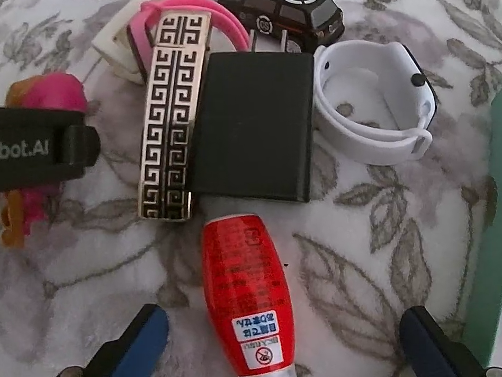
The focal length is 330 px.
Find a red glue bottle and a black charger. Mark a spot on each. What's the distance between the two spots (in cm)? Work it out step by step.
Red glue bottle: pixel (249, 283), depth ≈ 10.0 cm
Black charger: pixel (256, 126), depth ≈ 10.0 cm
Gap across the image ≈ 4.9 cm
Depth gap = 10.0 − 10.0 = 0.0 cm
Distance = √(gap across the image² + depth gap²) = √(4.9² + 0.0²) = 4.9 cm
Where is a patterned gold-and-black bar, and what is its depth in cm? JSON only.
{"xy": [171, 120], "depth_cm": 10.7}
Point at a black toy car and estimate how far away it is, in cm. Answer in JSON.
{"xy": [283, 5], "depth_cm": 13.1}
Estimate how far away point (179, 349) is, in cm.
11.1
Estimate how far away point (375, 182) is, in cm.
13.1
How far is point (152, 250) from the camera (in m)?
0.122
